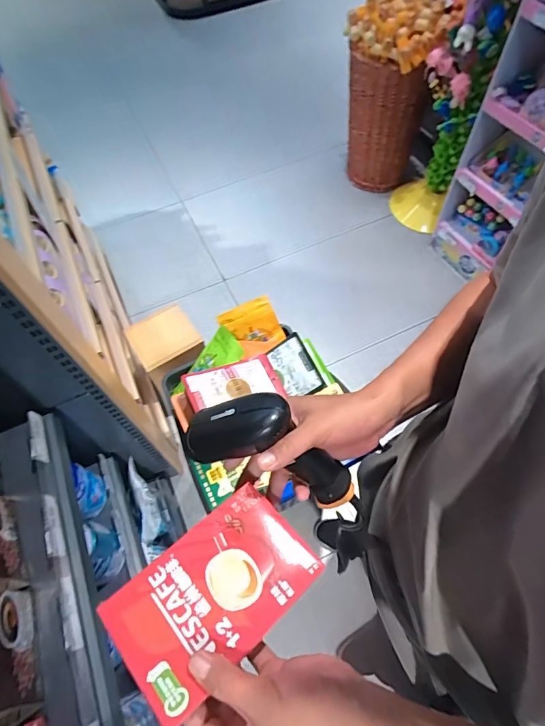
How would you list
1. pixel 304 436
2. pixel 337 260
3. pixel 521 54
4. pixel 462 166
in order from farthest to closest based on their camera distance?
1. pixel 337 260
2. pixel 462 166
3. pixel 521 54
4. pixel 304 436

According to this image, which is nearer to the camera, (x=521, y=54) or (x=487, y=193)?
(x=521, y=54)

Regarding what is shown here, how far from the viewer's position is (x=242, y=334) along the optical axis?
1082 millimetres

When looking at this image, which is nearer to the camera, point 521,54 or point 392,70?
point 521,54

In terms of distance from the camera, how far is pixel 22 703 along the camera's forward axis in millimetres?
533

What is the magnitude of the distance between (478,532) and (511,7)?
1.48 metres

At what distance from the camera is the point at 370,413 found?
376mm

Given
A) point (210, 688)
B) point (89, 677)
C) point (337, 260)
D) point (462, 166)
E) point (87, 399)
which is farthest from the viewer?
point (337, 260)

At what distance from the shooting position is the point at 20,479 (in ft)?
2.40

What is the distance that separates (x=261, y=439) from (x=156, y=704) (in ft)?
0.65

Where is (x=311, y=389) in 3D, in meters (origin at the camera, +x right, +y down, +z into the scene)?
(0.081, 0.055, 0.856)

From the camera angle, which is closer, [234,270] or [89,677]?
[89,677]

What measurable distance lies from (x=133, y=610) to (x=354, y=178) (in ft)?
6.98

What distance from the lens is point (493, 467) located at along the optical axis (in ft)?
0.89

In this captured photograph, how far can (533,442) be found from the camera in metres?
0.25

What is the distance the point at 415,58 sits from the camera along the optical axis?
1.45m

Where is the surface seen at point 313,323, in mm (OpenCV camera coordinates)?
(196, -186, 1958)

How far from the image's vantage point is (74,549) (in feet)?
2.20

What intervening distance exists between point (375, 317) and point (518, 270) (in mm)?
1720

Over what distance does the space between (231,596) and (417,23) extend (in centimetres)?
182.3

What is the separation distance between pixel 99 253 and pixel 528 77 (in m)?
1.60

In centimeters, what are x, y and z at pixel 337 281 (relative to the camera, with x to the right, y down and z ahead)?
(30.8, -38.5, 194.6)

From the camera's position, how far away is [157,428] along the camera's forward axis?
4.019ft
